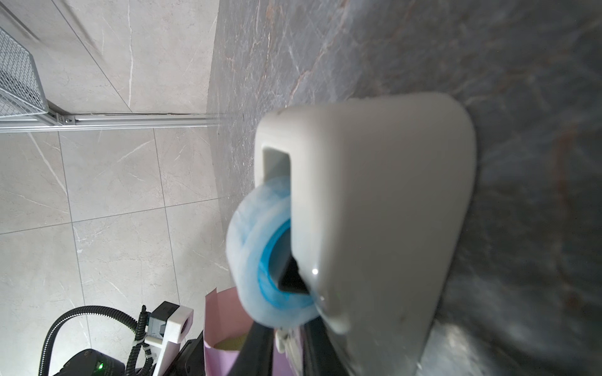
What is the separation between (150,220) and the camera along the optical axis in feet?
2.366

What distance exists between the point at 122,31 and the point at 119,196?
1.645 feet

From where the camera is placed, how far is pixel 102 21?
34.8 centimetres

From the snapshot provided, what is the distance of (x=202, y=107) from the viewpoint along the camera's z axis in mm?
728

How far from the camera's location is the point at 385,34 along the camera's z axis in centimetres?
7.8

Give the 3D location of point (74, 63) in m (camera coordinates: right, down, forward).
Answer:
(-0.437, -0.240, 0.431)

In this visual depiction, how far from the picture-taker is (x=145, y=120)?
0.716 metres

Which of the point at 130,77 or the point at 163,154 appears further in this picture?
the point at 163,154

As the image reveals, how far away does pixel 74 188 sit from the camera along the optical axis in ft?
2.128

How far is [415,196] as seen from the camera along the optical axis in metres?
0.053

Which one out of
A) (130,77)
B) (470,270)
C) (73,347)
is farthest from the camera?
(73,347)

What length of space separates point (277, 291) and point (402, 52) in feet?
0.284

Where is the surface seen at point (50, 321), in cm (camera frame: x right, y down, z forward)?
(-69.0, 36.5, 61.0)

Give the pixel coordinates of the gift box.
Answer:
(228, 343)

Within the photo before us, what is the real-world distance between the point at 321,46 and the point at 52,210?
0.893 meters

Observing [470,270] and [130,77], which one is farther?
[130,77]

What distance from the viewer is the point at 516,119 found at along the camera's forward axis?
0.051m

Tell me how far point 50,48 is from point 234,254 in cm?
58.7

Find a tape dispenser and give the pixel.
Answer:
(375,195)
